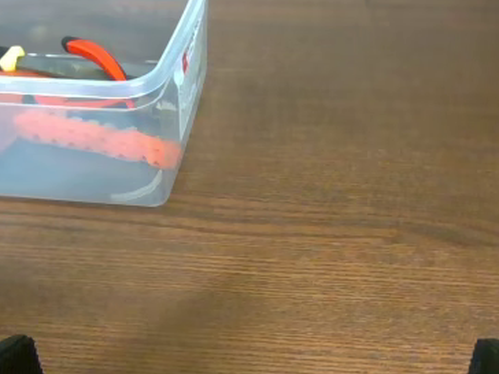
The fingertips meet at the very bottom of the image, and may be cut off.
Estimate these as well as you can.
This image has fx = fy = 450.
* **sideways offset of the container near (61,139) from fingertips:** left 10 cm
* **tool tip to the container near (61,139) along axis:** 15 cm
